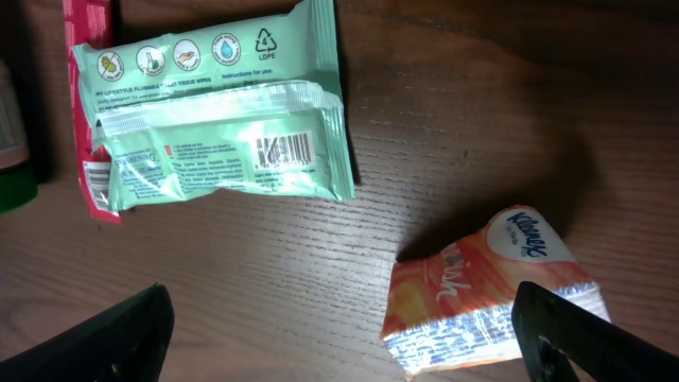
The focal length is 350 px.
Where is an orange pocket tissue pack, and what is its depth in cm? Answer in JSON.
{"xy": [447, 329], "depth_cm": 11.8}
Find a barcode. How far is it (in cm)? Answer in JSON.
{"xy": [283, 150], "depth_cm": 15.2}
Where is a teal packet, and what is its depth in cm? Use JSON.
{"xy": [253, 138], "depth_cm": 15.2}
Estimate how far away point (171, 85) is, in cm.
15.2
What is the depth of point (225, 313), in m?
0.217
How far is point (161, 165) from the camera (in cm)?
16.7
